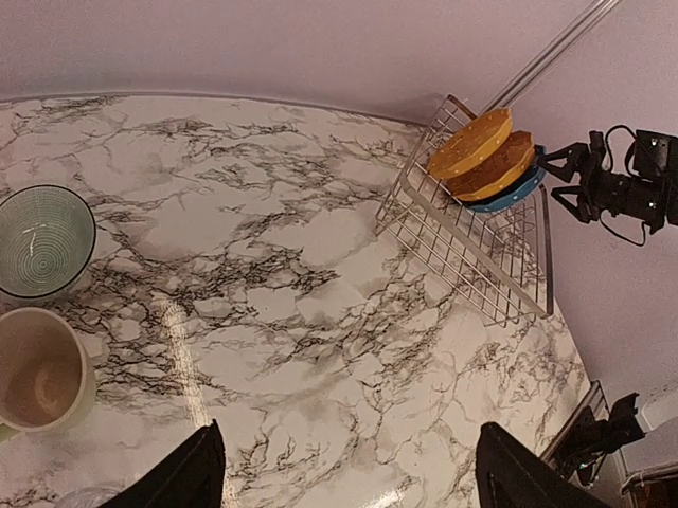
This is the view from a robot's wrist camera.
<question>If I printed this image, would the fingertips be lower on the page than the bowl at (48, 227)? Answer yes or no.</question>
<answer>Yes.</answer>
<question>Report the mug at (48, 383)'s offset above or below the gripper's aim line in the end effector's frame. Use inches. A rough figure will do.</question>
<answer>Move 4 in down.</answer>
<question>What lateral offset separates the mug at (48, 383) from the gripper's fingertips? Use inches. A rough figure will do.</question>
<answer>From here, 10 in left.</answer>
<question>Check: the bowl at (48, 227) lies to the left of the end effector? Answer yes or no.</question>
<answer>Yes</answer>
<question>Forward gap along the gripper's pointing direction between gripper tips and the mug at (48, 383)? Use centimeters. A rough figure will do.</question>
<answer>Approximately 10 cm.</answer>
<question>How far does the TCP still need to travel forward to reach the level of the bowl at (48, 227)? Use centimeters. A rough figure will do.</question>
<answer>21 cm forward.</answer>
